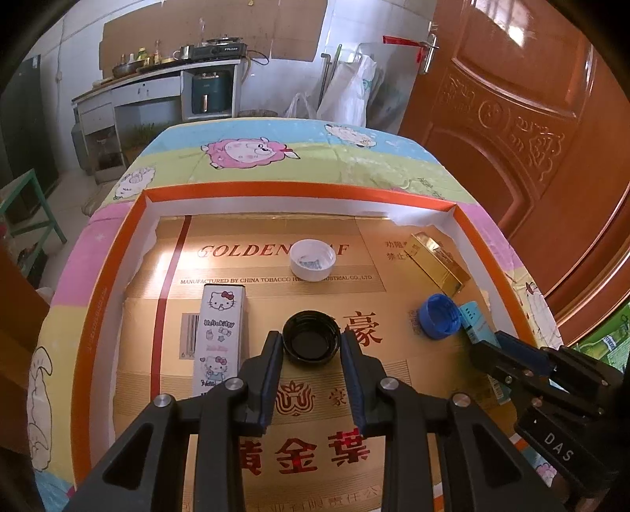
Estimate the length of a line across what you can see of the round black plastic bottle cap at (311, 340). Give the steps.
Real size ≈ 2.9 cm
Edges: (311, 310), (311, 365)
Size in pixels = 365 - 310 = 55 px
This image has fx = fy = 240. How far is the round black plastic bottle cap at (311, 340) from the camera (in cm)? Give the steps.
Distance from the camera = focal length · real size / size in pixels = 240 · 2.9 / 55 = 12.7 cm
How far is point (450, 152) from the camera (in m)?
0.610
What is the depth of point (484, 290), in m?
0.179
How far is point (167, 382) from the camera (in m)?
0.105
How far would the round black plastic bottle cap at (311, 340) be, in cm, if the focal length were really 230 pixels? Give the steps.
Distance from the camera = focal length · real size / size in pixels = 230 · 2.9 / 55 = 12.1 cm
